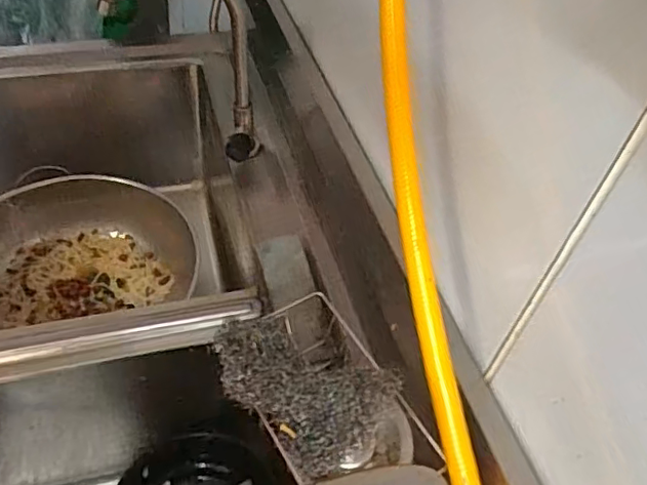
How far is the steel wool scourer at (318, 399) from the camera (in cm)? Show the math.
Opposite edges: (213, 342), (382, 422)
Actual size ≈ 13.0 cm
Size in the image = √((382 − 213)² + (422 − 342)²) = 187 px
Focal length ≈ 580 px
Depth = focal length × actual size ÷ size in the image = 580 × 13.0 ÷ 187 = 40.3 cm
